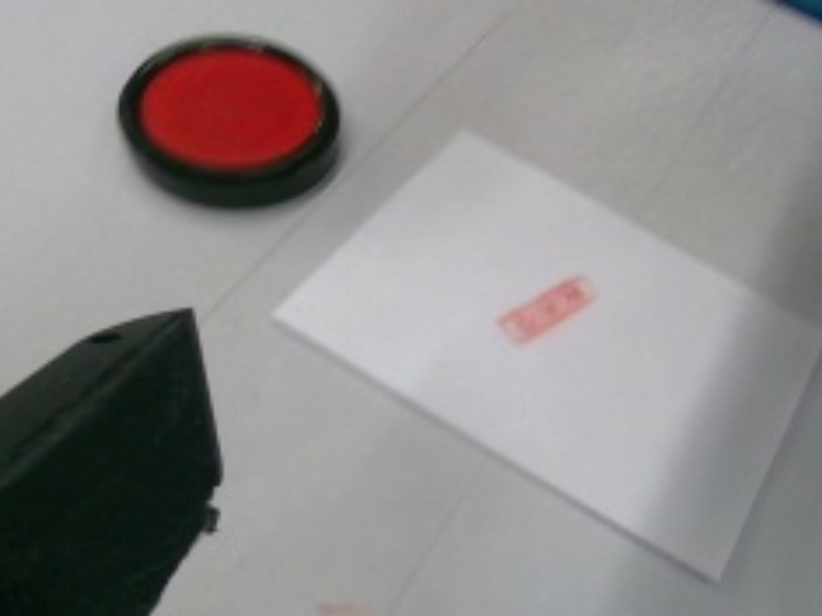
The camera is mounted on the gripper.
Question: How far off is the imprint from whoever took this picture, in cm? No need to be exact. Answer in JSON.
Answer: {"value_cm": 24}

Question: What's the biggest dimension of the sheet, in cm? No need to be exact. Answer in JSON.
Answer: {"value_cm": 15}

Question: Estimate how far from the lens the sheet is. Measure in cm. No need to be exact. Answer in JSON.
Answer: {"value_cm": 23}

